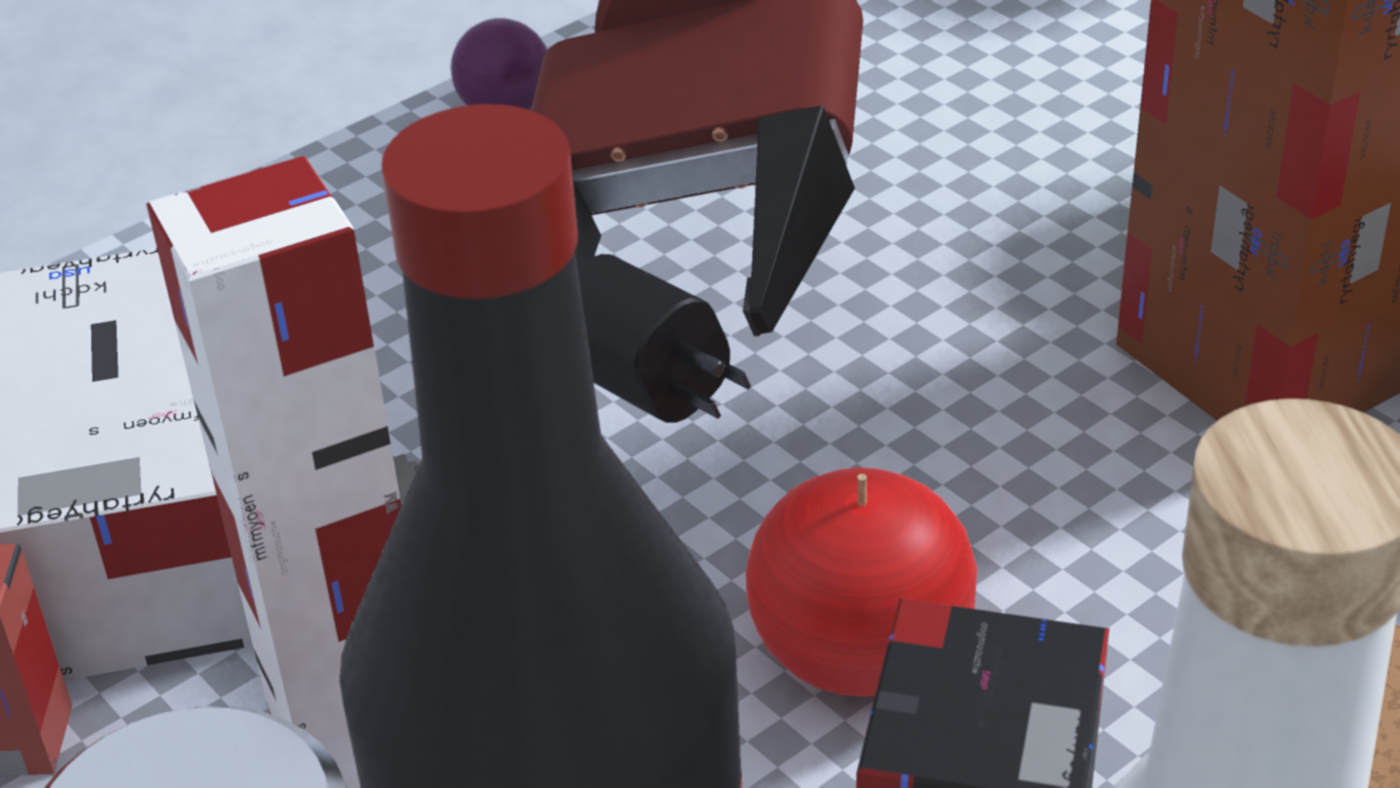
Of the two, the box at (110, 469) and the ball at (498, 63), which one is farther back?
ball
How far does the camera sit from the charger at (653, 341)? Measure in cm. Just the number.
64.6
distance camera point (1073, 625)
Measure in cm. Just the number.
45.2
